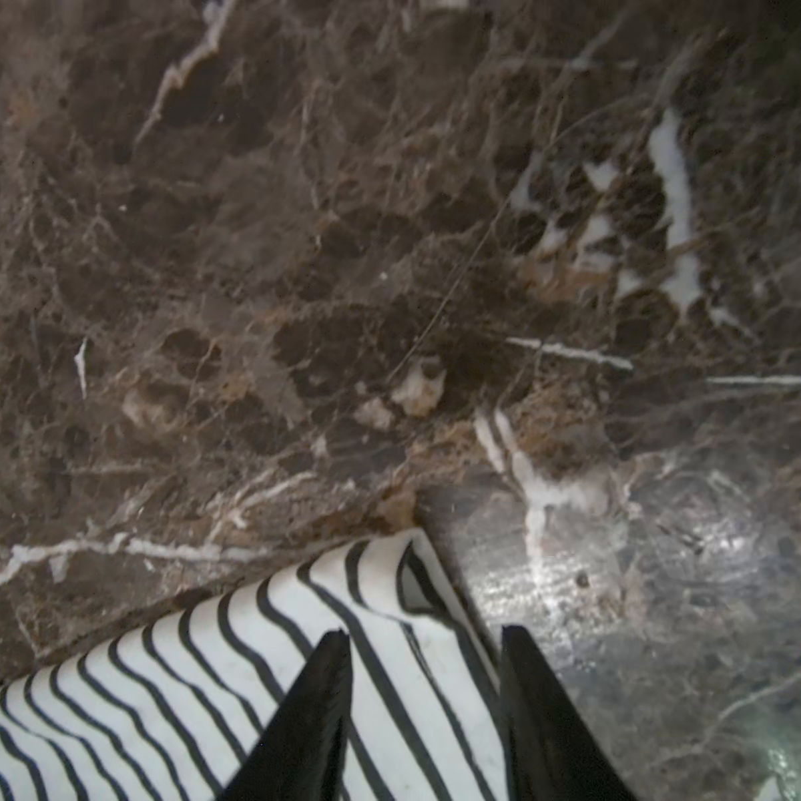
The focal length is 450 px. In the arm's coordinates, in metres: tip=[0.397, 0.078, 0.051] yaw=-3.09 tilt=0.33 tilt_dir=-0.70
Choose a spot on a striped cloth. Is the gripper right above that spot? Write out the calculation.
Striped cloth: at (143, 719)
Going straight down, the gripper lands at: (453, 548)
Gap right in the picture ≈ -0.125 m
Gap up in the picture ≈ -0.088 m
Picture right, in the arm's axes = (cos(yaw), sin(yaw)) = (cos(-3.09), sin(-3.09)) = (-0.999, -0.052)
Picture up, in the arm's axes = (-sin(yaw), cos(yaw)) = (0.052, -0.999)
Move = gap right · picture right + gap up · picture up = -0.125 · (-0.999, -0.052) + (-0.088) · (0.052, -0.999) = (0.120, 0.094) m
Target = tip + move = (0.397, 0.078) + (0.120, 0.094) = (0.517, 0.172) m
Length of the move = √(0.120² + 0.094²) = 0.152 m
Lined up (within 0.02 m)? 0.152 ≥ 0.02, so no
